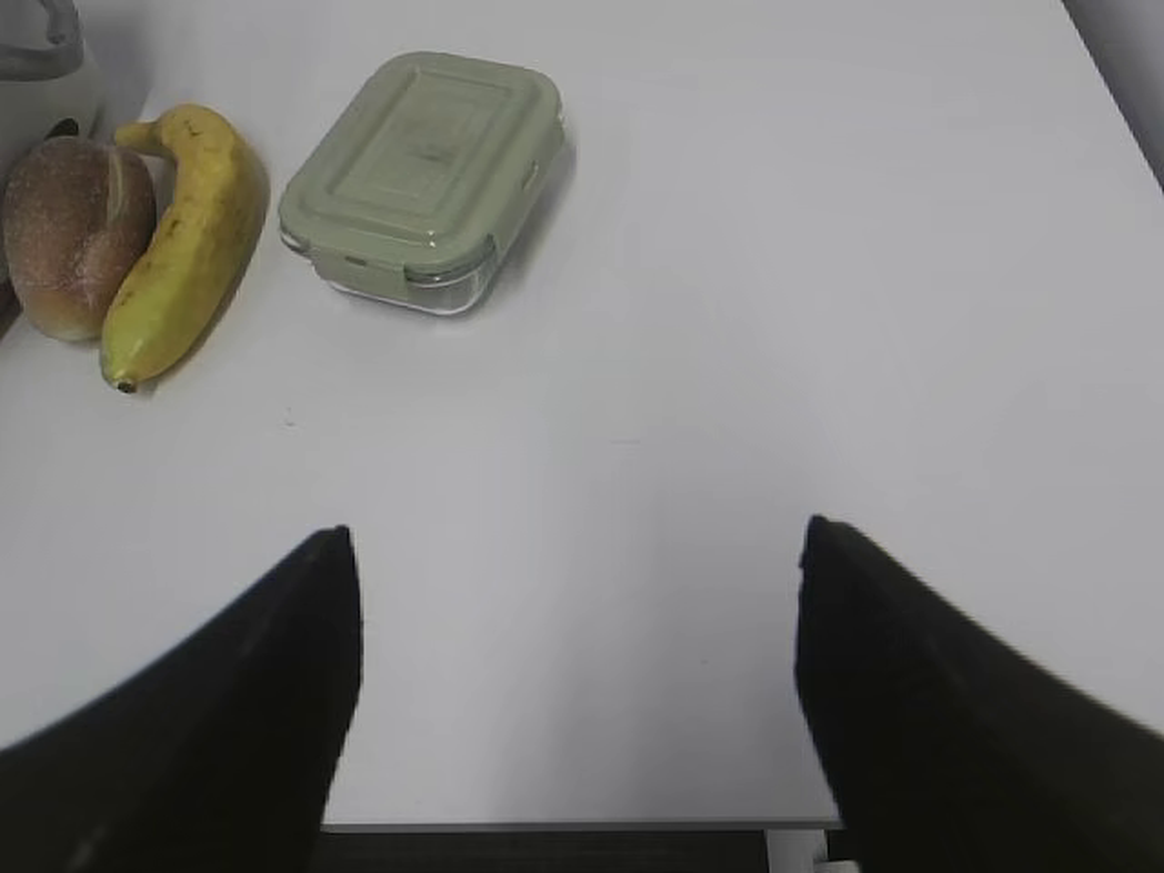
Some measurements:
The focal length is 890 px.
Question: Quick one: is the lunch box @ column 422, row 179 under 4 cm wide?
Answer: no

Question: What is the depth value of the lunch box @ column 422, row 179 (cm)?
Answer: about 40.3 cm

